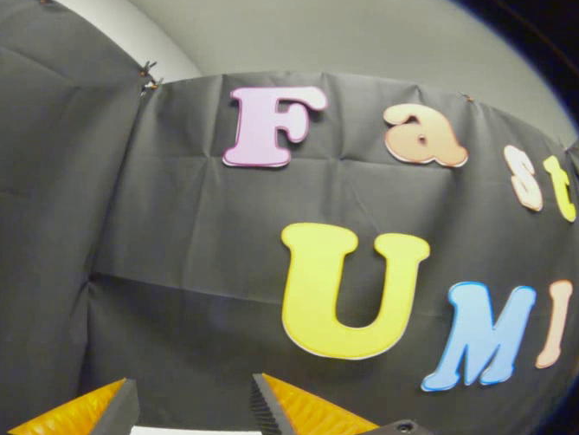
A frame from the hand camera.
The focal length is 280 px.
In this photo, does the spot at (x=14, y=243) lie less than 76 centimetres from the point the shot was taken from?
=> yep
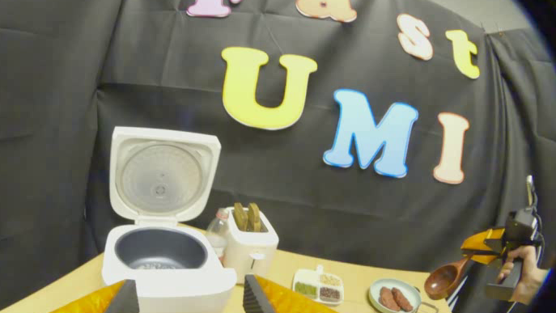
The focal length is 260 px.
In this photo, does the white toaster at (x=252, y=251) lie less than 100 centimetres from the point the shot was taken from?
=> yep
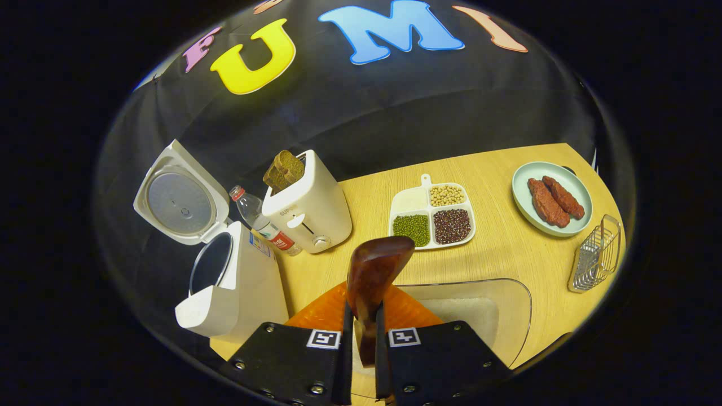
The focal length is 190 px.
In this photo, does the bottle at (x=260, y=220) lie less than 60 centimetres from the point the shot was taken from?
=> yep
